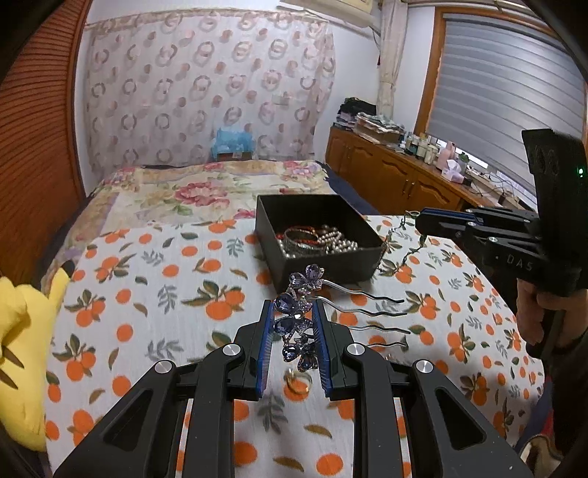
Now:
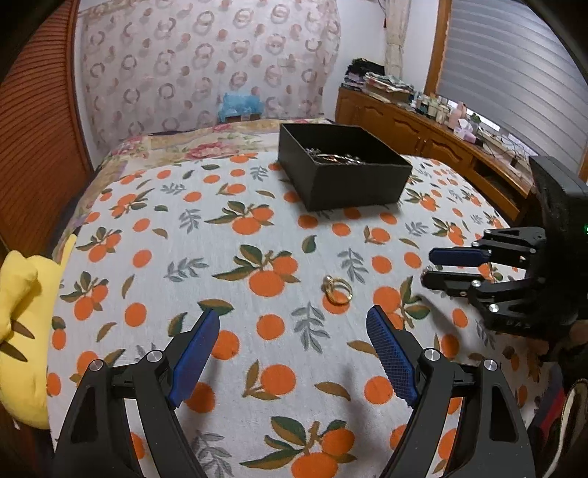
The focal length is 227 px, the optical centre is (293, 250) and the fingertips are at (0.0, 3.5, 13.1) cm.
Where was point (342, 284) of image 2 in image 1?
[303, 374]
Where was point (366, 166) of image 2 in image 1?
[335, 254]
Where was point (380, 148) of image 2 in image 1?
[357, 222]
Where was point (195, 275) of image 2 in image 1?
[172, 358]
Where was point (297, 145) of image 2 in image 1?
[269, 226]
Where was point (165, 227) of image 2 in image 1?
[144, 302]
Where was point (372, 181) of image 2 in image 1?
[343, 266]
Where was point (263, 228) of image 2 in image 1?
[234, 314]
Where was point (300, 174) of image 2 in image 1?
[272, 256]
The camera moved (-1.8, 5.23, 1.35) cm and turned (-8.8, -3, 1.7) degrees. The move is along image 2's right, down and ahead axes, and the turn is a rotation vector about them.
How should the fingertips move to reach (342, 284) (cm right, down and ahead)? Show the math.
In image 1: (303, 374)
Lens distortion: too large to triangulate
Estimated depth ≈ 17.9 cm
Right of the camera = (x - centre x) × depth / focal length = (342 - 293) × 17.9 / 227 = 3.9 cm
Down from the camera = (y - centre y) × depth / focal length = (284 - 250) × 17.9 / 227 = 2.7 cm
From the fingertips = (right, down, depth) - fingertips = (3.9, 2.7, 17.9) - (0.0, 3.5, 13.1) = (3.9, -0.8, 4.8) cm
Would the fingertips close on that exact spot? no
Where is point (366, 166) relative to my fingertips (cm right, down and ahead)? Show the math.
In image 1: (335, 254)
Lens distortion: too large to triangulate
Estimated depth ≈ 20.7 cm
Right of the camera ≈ 7.3 cm
Down from the camera ≈ -8.3 cm
From the fingertips = (right, down, depth) - fingertips = (7.3, -8.3, 20.7) - (0.0, 3.5, 13.1) = (7.3, -11.8, 7.6) cm
Would the fingertips close on that exact spot? no
